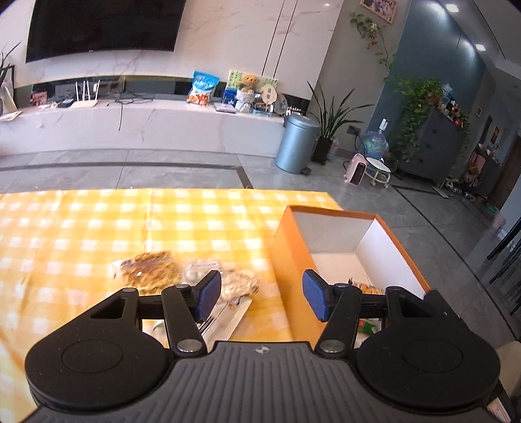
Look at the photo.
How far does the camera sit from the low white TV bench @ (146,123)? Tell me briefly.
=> Estimated at 1.37 m.
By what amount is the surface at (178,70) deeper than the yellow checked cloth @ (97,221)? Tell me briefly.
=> It's 1.02 m farther away.
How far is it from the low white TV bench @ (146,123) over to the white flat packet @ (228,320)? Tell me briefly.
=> Close to 1.49 m.
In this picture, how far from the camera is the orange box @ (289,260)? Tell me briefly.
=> 0.37 m or so.
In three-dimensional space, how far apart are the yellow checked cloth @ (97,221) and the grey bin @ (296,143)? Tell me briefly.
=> Around 1.42 m, point to point.
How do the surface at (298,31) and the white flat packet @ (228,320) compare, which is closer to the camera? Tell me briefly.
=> The white flat packet @ (228,320) is nearer.
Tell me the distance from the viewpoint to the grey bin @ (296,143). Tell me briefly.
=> It's about 1.60 m away.
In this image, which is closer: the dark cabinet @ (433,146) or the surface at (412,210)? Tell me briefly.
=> Going with the surface at (412,210).
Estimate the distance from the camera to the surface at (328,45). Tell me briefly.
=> Roughly 1.57 m from the viewpoint.
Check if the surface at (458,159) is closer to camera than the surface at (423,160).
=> No
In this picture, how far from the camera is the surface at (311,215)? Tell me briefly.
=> Somewhere near 0.42 m.
